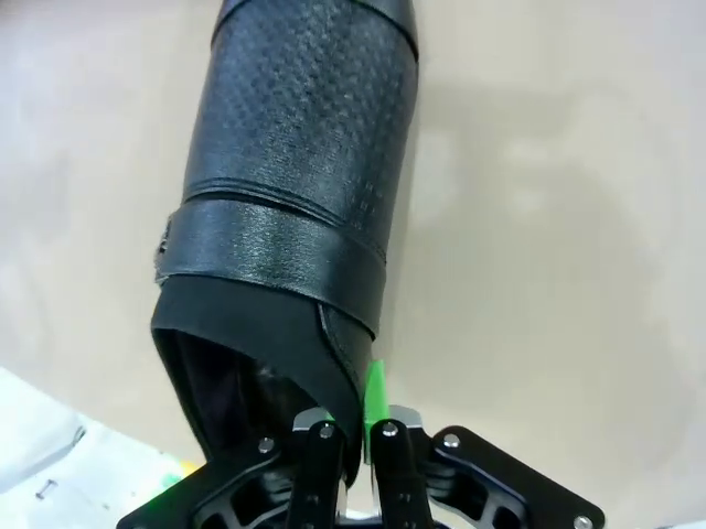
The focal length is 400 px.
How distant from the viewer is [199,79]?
0.18 meters

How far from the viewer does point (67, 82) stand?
0.631 feet

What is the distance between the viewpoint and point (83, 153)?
0.678 ft

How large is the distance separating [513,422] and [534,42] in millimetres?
196

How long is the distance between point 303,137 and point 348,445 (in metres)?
0.09

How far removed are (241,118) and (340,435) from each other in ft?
0.30

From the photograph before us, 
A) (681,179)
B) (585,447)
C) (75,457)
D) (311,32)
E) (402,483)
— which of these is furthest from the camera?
(75,457)

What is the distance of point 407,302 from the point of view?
194 millimetres

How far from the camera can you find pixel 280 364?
0.306ft

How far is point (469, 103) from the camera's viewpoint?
158 millimetres

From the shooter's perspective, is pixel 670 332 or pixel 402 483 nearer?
pixel 402 483

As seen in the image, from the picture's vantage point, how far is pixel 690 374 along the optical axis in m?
0.17

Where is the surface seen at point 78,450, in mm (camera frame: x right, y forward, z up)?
(-368, 410, -238)

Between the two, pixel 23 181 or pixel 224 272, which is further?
pixel 23 181

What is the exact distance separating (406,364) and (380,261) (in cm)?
10.1

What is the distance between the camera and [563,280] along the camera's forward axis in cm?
17.4

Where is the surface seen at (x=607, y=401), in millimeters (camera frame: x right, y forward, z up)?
(145, 189, -74)

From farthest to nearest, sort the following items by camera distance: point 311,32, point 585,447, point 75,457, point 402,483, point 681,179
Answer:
point 75,457 → point 585,447 → point 681,179 → point 311,32 → point 402,483

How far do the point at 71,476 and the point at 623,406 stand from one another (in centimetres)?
56.7

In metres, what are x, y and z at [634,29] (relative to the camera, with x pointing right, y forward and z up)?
(0.130, 0.126, 0.113)

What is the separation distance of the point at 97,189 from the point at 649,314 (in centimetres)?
32.6

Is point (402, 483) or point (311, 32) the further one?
point (311, 32)

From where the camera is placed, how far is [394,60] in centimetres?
12.2
